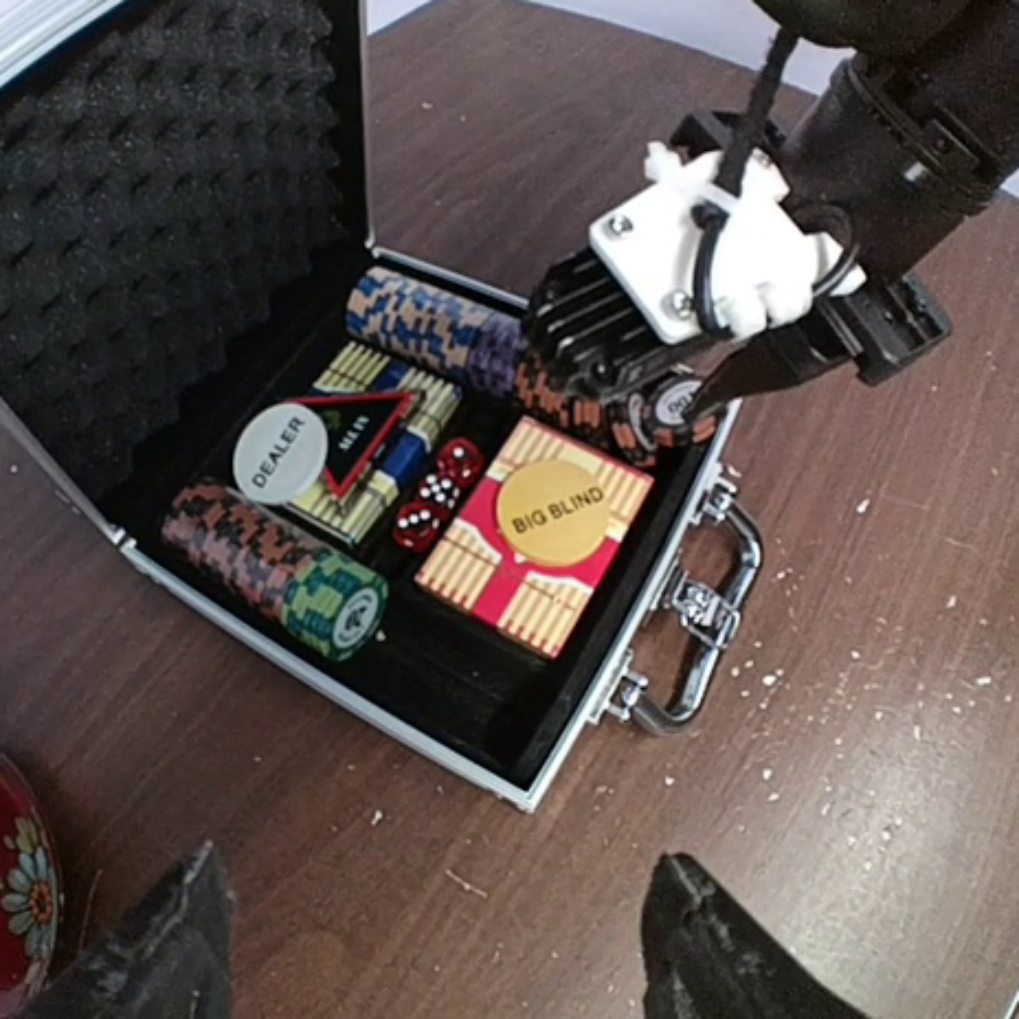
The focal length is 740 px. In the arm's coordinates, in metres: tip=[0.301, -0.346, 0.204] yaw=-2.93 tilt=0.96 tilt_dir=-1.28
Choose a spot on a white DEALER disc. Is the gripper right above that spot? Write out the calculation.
White DEALER disc: pixel (280, 457)
Going straight down, the gripper lands at: (488, 903)
Gap right in the image: about -0.086 m
Gap up in the image: about 0.180 m
Image right, in the arm's axes = (cos(yaw), sin(yaw)) = (cos(-2.93), sin(-2.93)) = (-0.978, -0.210)
Image up, in the arm's axes = (-sin(yaw), cos(yaw)) = (0.210, -0.978)
Move = gap right * image right + gap up * image up = -0.086 * (-0.978, -0.210) + 0.180 * (0.210, -0.978) = (0.122, -0.158) m
Target = tip + move = (0.301, -0.346) + (0.122, -0.158) = (0.423, -0.504) m
Length of the move = sqrt(0.122^2 + (-0.158)^2) = 0.200 m
Lined up (within 0.02 m)? 0.200 >= 0.02, so no
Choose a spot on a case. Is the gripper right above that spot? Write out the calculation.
Case: pixel (108, 207)
Going straight down, the gripper lands at: (488, 903)
Gap right in the image: about -0.114 m
Gap up in the image: about 0.195 m
Image right, in the arm's axes = (cos(yaw), sin(yaw)) = (cos(-2.93), sin(-2.93)) = (-0.978, -0.210)
Image up, in the arm's axes = (-sin(yaw), cos(yaw)) = (0.210, -0.978)
Move = gap right * image right + gap up * image up = -0.114 * (-0.978, -0.210) + 0.195 * (0.210, -0.978) = (0.152, -0.167) m
Target = tip + move = (0.301, -0.346) + (0.152, -0.167) = (0.453, -0.513) m
Length of the move = sqrt(0.152^2 + (-0.167)^2) = 0.226 m
Lined up (within 0.02 m)? 0.226 >= 0.02, so no
